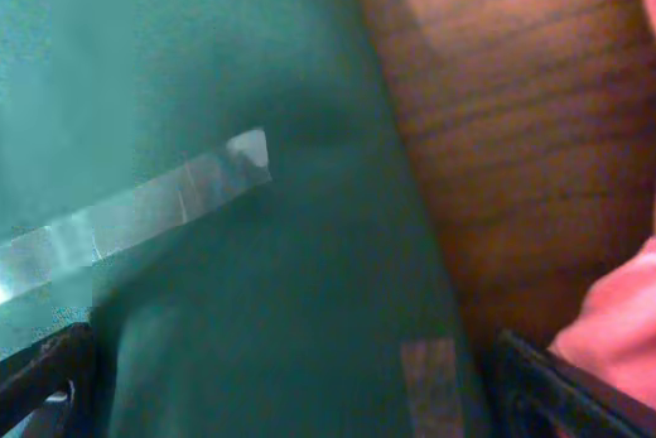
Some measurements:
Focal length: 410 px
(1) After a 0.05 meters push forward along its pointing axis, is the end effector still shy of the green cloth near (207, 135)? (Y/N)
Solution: N
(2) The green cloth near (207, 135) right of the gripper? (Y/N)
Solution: N
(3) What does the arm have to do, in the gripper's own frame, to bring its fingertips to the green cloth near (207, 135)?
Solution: left 0.020 meters; up 0.047 meters; forward 0.024 meters
